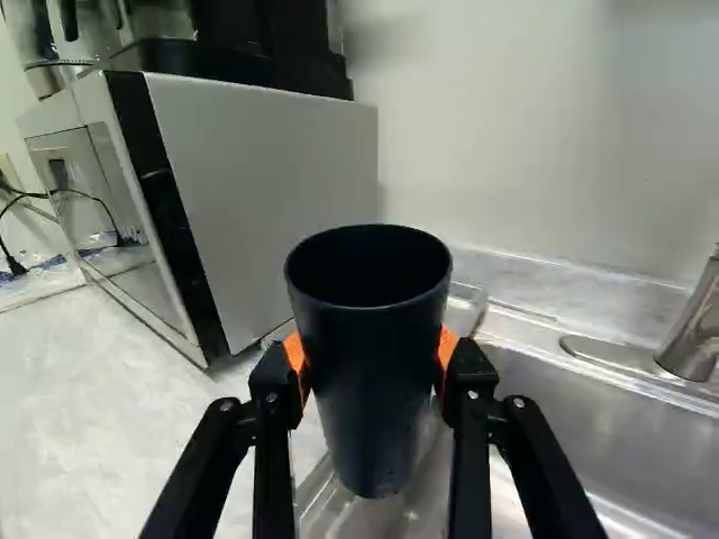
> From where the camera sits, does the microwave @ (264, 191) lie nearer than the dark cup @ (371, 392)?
no
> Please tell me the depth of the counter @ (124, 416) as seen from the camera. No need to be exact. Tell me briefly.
Roughly 298 mm from the viewpoint.
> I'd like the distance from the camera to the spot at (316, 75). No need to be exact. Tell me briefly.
Around 363 mm.
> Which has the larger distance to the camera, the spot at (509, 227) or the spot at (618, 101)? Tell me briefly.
The spot at (509, 227) is deeper.
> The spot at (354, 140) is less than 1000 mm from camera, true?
yes
